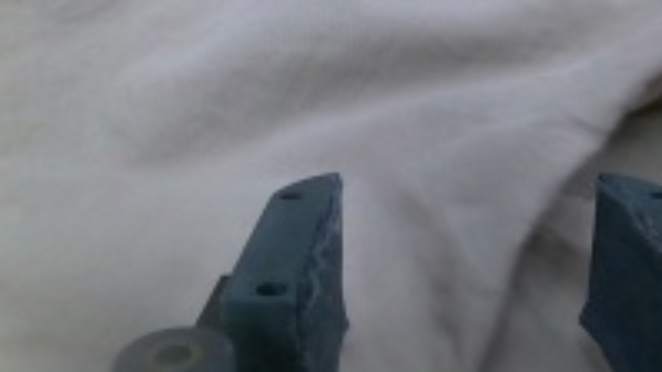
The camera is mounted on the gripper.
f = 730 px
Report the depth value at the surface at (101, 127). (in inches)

6.6 inches.

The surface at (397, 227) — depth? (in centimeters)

13.1 centimeters.

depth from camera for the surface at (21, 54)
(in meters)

0.184 meters.

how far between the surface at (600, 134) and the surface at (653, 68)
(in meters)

0.020 meters.

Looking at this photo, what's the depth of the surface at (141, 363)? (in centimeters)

6.9 centimeters.

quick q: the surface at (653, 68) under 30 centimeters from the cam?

Yes.

